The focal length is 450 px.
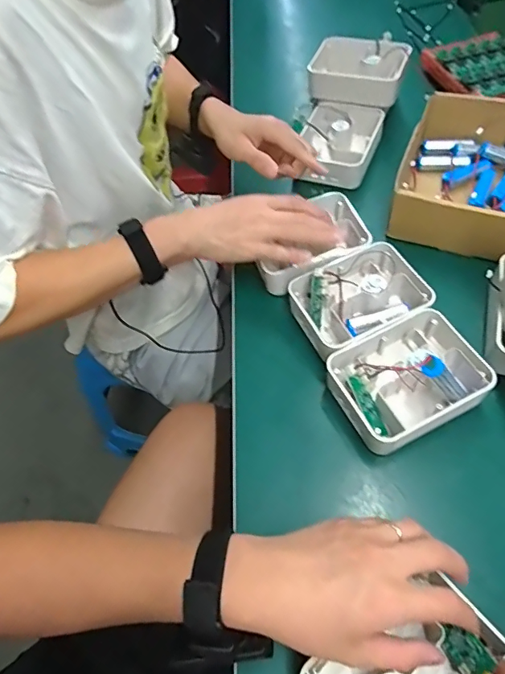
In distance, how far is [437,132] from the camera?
0.618m

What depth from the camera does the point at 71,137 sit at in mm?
438

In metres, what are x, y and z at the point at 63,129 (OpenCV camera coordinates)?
(-0.177, -0.194, 0.424)

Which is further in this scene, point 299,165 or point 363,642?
point 299,165

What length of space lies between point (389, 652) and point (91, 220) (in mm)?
498

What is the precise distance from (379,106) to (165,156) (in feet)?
1.018

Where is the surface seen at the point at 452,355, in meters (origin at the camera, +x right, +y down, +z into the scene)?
(0.191, 0.018, 0.433)

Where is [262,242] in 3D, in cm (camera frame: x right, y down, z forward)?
(1.1, -10.2, 48.8)

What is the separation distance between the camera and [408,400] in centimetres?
44.1

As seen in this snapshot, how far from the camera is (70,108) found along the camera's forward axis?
41.3 cm

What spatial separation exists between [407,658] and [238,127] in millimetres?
527

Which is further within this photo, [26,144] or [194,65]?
[194,65]

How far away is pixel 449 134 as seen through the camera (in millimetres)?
611

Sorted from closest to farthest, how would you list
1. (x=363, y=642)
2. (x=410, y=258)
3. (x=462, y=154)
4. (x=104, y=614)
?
(x=363, y=642)
(x=104, y=614)
(x=410, y=258)
(x=462, y=154)

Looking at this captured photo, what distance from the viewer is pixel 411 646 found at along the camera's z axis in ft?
0.952

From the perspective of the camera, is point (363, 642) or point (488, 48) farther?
point (488, 48)

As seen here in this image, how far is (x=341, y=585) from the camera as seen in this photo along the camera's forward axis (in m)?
0.284

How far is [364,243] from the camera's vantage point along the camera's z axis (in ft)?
1.677

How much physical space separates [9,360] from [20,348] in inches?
1.83

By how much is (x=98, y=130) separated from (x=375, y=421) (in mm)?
389

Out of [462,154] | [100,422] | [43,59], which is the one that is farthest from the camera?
[100,422]

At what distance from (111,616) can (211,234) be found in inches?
13.91

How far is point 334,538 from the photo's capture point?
0.313 m
